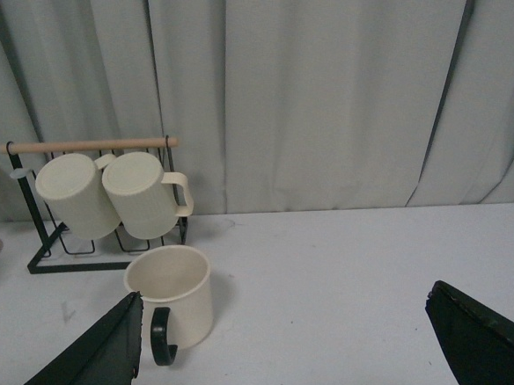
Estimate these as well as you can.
**Question:** How far to the left or right of where the gripper is pointing is the cup at (168, 274)? (in inches) No need to be exact. Number only. Positive means right.
**Answer:** -4

**Question:** How far in front of the tool tip does the cup at (168, 274) sit along the gripper's pointing direction, ignoring sideways offset? (in inches) No need to be exact. Number only.
**Answer:** 11

